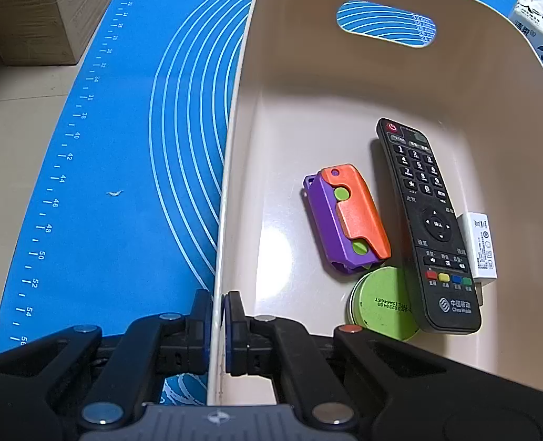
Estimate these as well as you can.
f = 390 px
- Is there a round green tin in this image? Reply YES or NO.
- YES
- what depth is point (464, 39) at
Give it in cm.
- approximately 25.3cm
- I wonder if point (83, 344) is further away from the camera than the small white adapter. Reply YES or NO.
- NO
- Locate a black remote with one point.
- (427, 224)
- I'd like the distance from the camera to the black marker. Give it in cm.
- not in the image
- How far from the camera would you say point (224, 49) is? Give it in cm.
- approximately 32.7cm
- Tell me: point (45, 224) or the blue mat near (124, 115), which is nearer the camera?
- point (45, 224)
